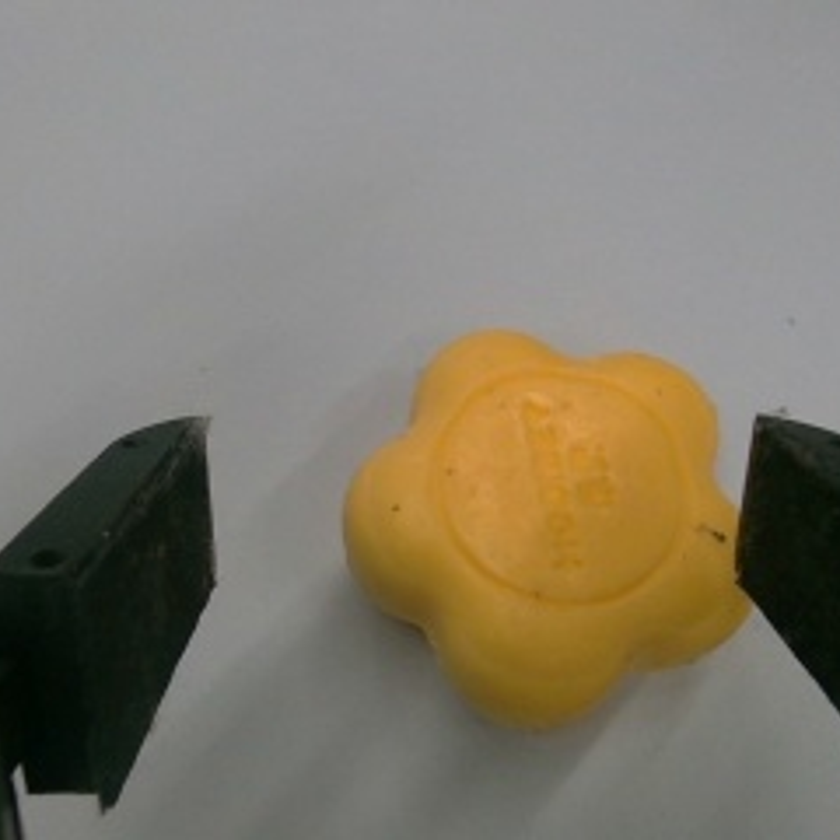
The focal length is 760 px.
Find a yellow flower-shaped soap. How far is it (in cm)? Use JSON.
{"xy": [540, 516], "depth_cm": 11.7}
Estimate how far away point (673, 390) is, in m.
0.128
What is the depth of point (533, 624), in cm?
11.1
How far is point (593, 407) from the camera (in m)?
0.125
